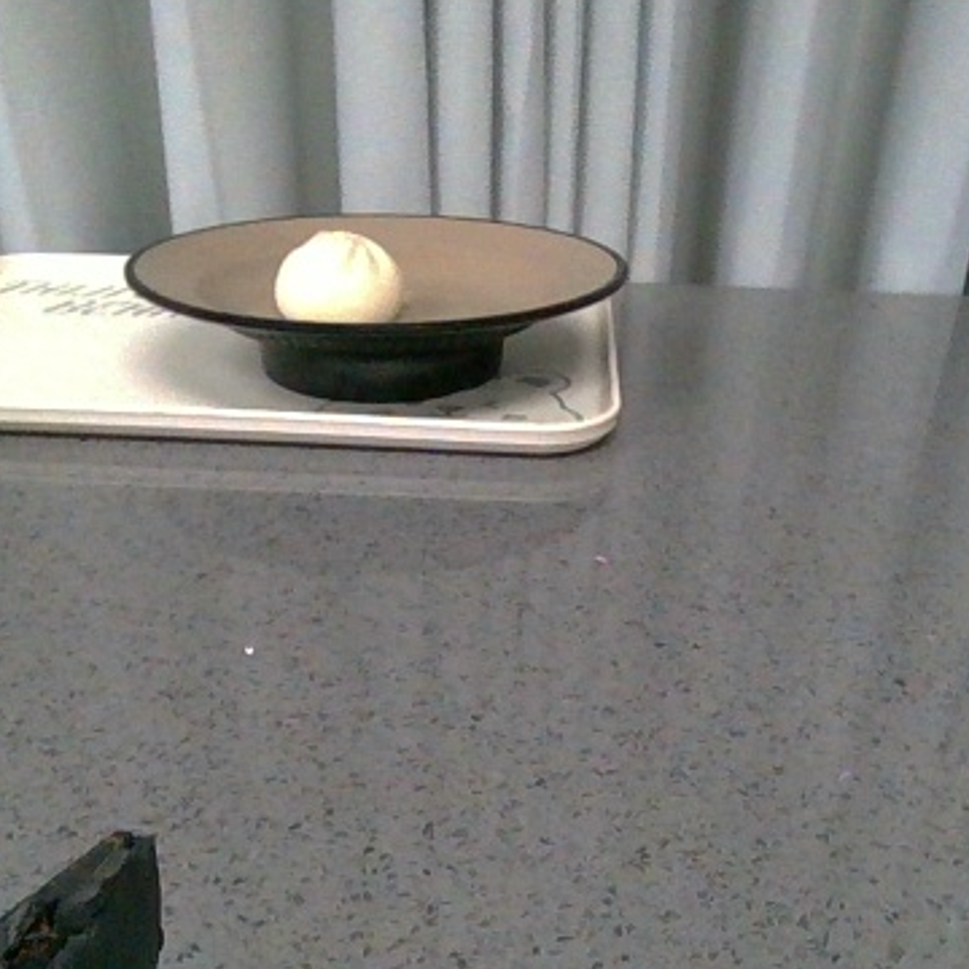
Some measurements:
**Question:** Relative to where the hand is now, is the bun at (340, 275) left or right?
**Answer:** left

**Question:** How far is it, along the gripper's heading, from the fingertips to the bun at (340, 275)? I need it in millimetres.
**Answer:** 397

